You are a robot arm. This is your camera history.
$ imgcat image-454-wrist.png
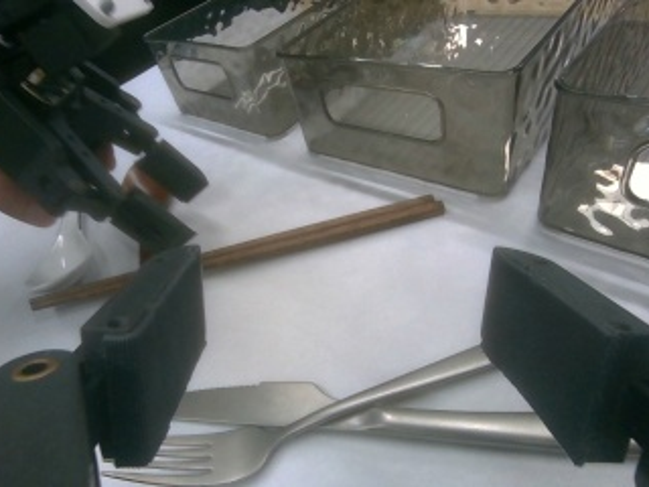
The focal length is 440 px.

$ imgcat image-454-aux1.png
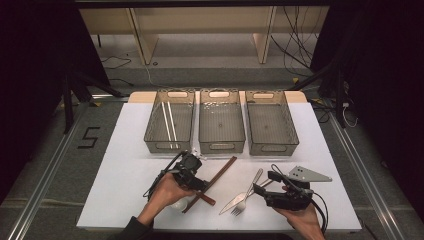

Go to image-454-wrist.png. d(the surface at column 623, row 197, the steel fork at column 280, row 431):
0.175 m
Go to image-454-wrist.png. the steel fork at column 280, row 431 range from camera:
0.180 m
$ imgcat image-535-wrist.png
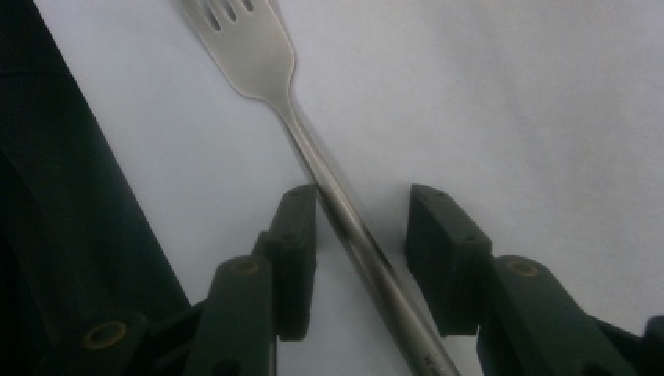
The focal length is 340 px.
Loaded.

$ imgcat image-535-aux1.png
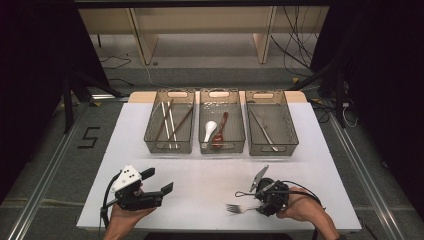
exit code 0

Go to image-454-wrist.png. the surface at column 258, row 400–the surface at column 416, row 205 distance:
0.138 m
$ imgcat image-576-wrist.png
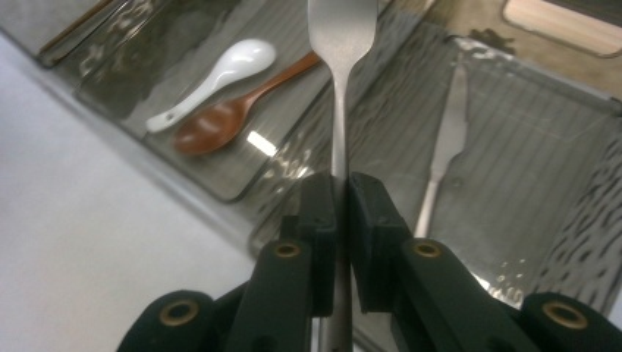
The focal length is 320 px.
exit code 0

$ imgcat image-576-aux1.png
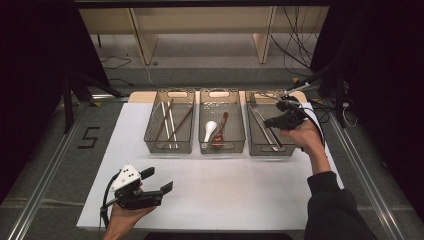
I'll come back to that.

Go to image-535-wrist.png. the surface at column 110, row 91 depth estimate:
0.111 m
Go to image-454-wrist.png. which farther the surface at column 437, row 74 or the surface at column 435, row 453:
the surface at column 437, row 74
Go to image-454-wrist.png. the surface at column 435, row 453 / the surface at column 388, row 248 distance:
0.111 m
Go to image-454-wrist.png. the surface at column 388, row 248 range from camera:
0.247 m
